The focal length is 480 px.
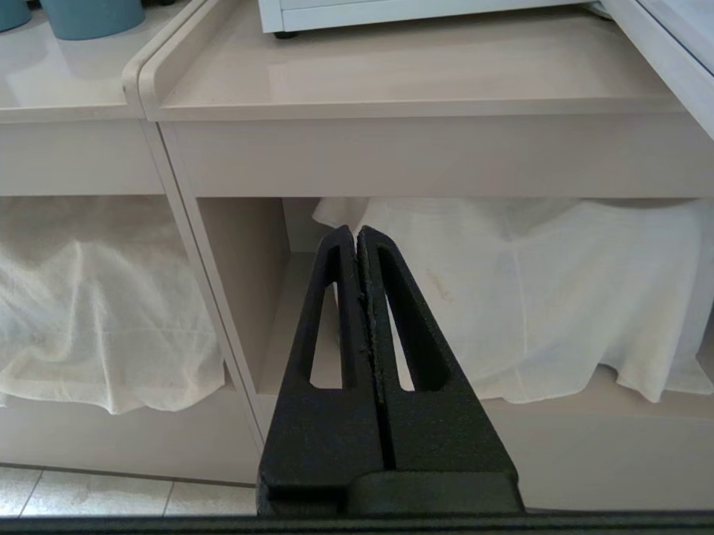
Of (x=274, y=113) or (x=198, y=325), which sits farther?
(x=198, y=325)

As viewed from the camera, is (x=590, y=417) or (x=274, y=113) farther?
(x=590, y=417)

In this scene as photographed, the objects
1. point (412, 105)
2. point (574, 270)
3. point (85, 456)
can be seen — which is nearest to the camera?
point (412, 105)

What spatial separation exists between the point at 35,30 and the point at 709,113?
2.406 feet

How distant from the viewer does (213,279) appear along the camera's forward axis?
1.899 feet

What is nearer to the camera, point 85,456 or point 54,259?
point 54,259

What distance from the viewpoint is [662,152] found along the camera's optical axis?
0.426 metres

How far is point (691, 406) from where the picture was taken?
0.752 meters

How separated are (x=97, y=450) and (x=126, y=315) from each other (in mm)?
416

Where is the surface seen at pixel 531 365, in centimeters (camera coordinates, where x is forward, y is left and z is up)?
(72.5, -25.3, -14.4)

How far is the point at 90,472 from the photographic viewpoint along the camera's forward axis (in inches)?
40.90

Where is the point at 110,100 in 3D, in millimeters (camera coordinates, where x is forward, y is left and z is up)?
(412, 223, 151)

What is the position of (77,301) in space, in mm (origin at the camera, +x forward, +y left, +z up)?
(727, 448, -54)

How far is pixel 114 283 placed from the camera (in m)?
0.718

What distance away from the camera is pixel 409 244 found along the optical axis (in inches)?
25.27

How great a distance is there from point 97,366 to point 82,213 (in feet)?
0.834

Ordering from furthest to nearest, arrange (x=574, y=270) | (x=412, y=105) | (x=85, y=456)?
(x=85, y=456)
(x=574, y=270)
(x=412, y=105)

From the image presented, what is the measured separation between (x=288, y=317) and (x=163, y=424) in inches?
11.98

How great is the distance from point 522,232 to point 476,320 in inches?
5.83

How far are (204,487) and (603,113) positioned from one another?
3.342 ft

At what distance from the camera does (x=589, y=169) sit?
44.1 cm

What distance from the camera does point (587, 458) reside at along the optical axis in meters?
0.830

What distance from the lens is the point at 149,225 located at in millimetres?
731
